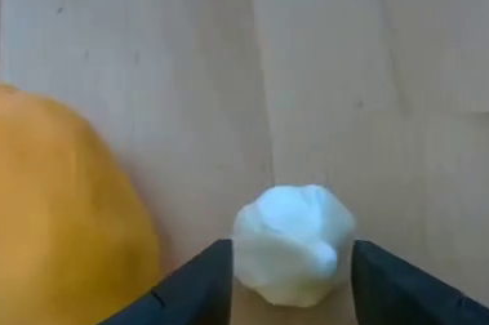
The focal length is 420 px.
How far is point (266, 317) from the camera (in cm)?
12.9
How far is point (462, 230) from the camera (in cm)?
13.8
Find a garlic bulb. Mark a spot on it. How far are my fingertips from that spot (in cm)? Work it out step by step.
Where the fingertips would meet: at (296, 255), depth ~ 11.0 cm
Garlic bulb: at (293, 236), depth ~ 11.0 cm
Forward = object depth - fingertip depth = 11.0 - 11.0 = 0.0 cm
Right of the fingertips ~ -0.1 cm
Down from the fingertips ~ -0.5 cm
Total distance = sqrt(forward**2 + right**2 + down**2) = sqrt(0.0**2 + (-0.1)**2 + (-0.5)**2) = 0.5 cm
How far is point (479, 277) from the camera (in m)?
0.135
